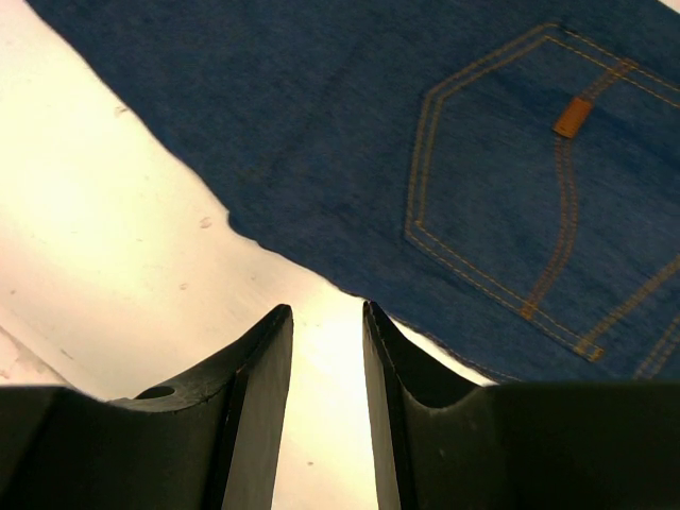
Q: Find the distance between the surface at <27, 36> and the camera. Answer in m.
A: approx. 0.267 meters
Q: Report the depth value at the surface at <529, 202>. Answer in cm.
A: approx. 21.3 centimeters
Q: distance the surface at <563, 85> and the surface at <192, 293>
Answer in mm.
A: approx. 253 millimeters
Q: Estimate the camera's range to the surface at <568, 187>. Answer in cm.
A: approx. 20.9 centimeters
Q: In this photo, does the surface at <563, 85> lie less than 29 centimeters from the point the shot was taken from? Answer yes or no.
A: yes
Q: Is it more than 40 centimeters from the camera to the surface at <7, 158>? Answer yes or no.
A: no
